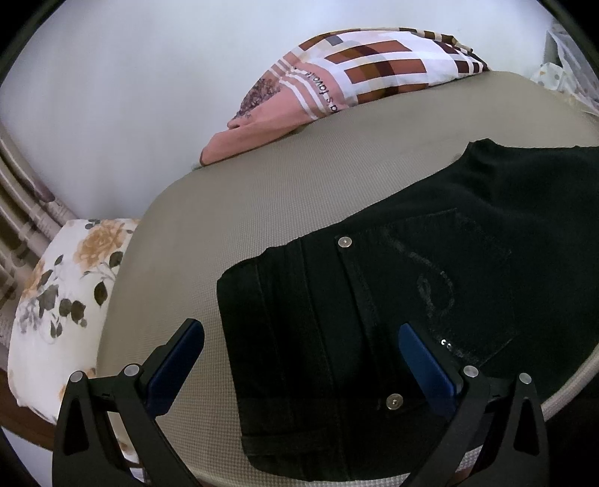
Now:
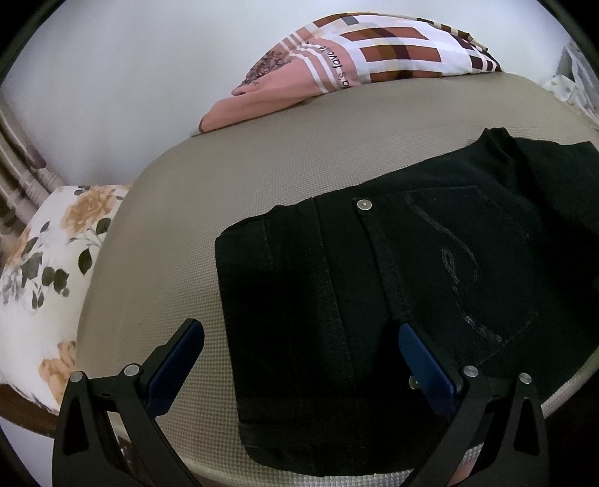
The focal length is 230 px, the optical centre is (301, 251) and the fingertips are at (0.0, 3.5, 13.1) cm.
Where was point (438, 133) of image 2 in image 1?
[422, 153]
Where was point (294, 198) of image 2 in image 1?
[285, 235]
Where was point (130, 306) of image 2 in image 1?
[145, 339]
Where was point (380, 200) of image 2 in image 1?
[359, 236]
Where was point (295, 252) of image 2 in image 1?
[284, 292]
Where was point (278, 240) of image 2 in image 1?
[270, 282]
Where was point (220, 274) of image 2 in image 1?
[221, 312]
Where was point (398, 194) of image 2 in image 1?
[376, 229]
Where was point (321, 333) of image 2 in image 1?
[307, 362]
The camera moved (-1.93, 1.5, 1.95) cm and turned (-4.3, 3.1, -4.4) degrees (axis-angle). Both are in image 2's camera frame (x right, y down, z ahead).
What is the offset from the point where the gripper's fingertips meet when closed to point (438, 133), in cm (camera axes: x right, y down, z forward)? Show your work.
Match in image 1: (422, 153)
Lens distortion: too large to triangulate
Depth ~ 22.0 cm
Right of the camera ~ 17.0 cm
Down from the camera ~ -14.6 cm
Offset = (right, down, depth) - fingertips = (17.0, -14.6, 22.0) - (0.0, 3.5, 13.1) = (17.0, -18.1, 8.9) cm
If I closed now, would that point be between the fingertips? no
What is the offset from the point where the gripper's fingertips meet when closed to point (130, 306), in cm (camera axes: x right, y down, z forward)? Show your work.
Match in image 1: (145, 339)
Lens distortion: too large to triangulate
Depth ~ 23.4 cm
Right of the camera ~ -22.5 cm
Down from the camera ~ 7.3 cm
Offset = (right, down, depth) - fingertips = (-22.5, 7.3, 23.4) - (0.0, 3.5, 13.1) = (-22.5, 3.8, 10.3) cm
If I closed now, would that point be between the fingertips? no
